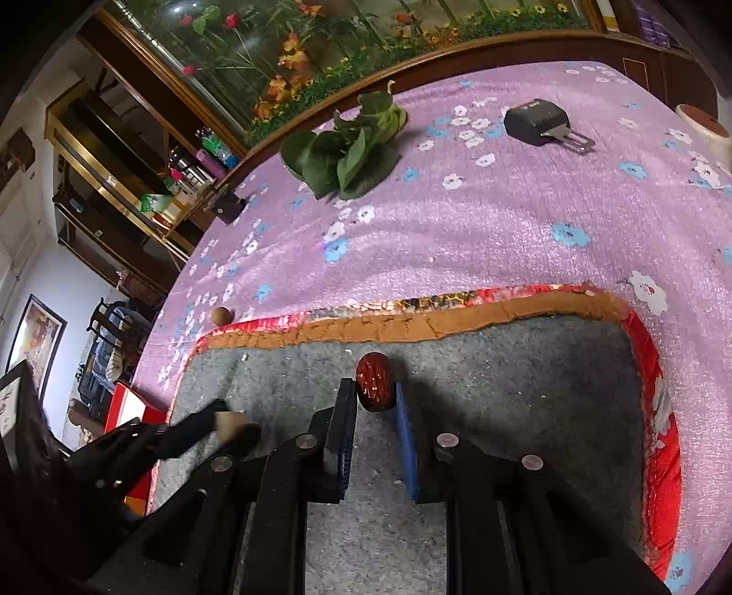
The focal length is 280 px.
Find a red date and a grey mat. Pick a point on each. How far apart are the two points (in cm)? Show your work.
Red date: pixel (374, 381), depth ≈ 11.7 cm
Grey mat: pixel (526, 394), depth ≈ 9.7 cm
Offset across the image ≈ 6.1 cm
Depth offset = 11.7 - 9.7 = 2.0 cm
Straight-line distance = √(offset across the image² + depth offset²) = √(6.1² + 2.0²) = 6.4 cm
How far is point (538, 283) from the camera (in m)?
0.123
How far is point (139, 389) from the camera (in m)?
0.367
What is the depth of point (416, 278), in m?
0.163
